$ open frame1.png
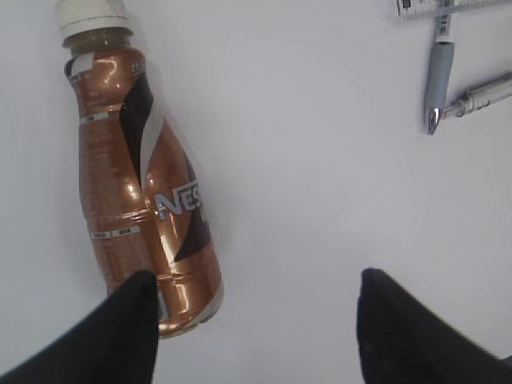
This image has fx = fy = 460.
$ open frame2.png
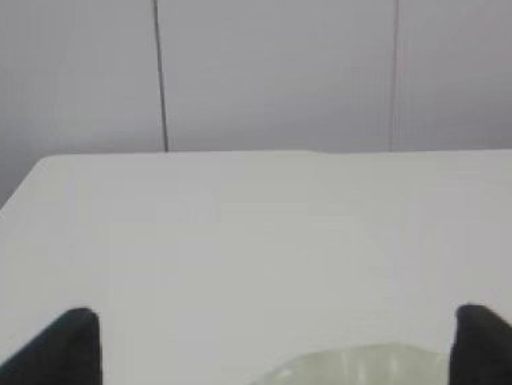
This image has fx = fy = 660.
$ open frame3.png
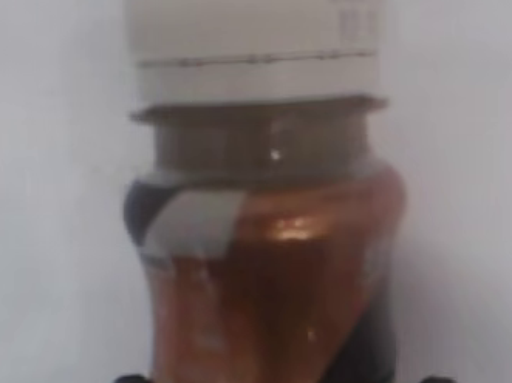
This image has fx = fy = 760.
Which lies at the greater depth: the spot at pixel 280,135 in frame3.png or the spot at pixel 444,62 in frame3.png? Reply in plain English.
Checking the spot at pixel 280,135 in frame3.png against the spot at pixel 444,62 in frame3.png, the farther from the camera turns out to be the spot at pixel 444,62 in frame3.png.
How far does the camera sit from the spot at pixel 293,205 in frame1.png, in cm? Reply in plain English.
The camera sees the spot at pixel 293,205 in frame1.png at a depth of 28.3 cm.
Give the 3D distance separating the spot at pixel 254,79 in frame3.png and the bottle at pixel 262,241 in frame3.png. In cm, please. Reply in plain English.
The bottle at pixel 262,241 in frame3.png lies at a distance from the spot at pixel 254,79 in frame3.png of about 1.8 cm.
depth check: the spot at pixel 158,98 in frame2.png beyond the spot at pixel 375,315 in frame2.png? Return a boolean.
true
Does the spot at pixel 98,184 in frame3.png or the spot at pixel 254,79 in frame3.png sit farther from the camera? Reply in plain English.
Of the spot at pixel 98,184 in frame3.png and the spot at pixel 254,79 in frame3.png, the camera is farther from the spot at pixel 98,184 in frame3.png.
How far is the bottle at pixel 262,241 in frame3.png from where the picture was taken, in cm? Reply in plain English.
The depth at the bottle at pixel 262,241 in frame3.png is 8.6 cm.
